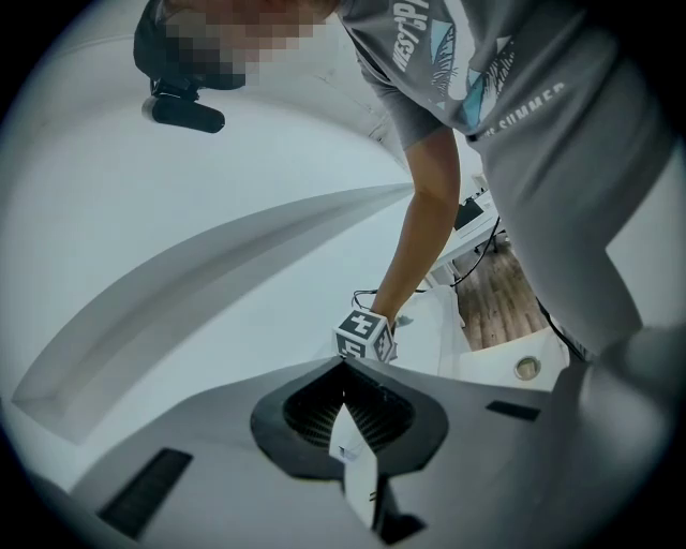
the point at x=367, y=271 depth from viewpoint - 33.3 inches
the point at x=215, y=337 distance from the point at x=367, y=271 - 27.7 inches
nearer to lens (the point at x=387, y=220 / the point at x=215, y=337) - The point at x=215, y=337
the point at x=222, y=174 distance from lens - 15.9 inches
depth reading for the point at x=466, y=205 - 44.7 inches
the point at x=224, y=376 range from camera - 12.7 inches
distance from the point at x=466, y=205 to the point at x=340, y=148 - 47.8 inches
